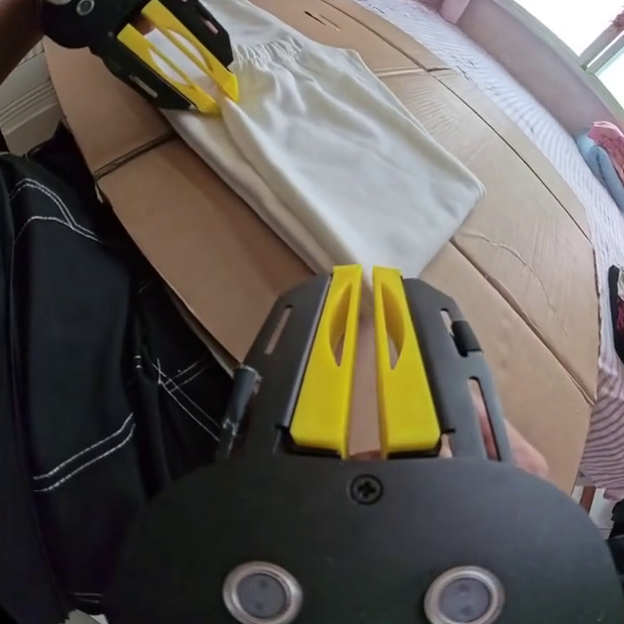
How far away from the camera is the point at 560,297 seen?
0.384 metres

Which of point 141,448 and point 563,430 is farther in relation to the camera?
point 563,430

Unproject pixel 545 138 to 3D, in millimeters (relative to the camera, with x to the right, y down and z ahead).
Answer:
(1063, -791, 840)

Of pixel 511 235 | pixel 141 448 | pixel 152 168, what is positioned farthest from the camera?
pixel 511 235

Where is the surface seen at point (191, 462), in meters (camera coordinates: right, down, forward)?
(-0.111, 0.133, 0.227)

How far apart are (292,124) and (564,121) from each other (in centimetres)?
250.8

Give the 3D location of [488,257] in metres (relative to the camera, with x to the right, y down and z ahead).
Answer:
(0.254, -0.075, 0.349)

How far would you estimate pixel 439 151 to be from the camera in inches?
13.29

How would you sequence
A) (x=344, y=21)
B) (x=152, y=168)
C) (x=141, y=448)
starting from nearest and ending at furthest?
(x=141, y=448) → (x=152, y=168) → (x=344, y=21)

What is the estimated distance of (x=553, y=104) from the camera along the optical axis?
4.081 feet

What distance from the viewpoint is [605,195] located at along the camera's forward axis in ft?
3.218

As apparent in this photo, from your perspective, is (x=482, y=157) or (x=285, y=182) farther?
(x=482, y=157)

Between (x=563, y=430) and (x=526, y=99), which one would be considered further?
(x=526, y=99)

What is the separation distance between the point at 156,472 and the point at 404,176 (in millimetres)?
402

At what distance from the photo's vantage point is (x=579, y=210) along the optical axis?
598 millimetres

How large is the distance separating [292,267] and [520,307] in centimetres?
33.2

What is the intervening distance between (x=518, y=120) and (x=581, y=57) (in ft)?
5.679

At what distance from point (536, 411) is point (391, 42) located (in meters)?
0.969

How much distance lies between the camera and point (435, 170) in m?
0.335

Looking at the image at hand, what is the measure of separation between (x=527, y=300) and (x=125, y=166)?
55.7 cm

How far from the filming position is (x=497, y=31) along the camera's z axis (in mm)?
1152

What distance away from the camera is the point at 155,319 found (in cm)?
23.3

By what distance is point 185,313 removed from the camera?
0.744 feet
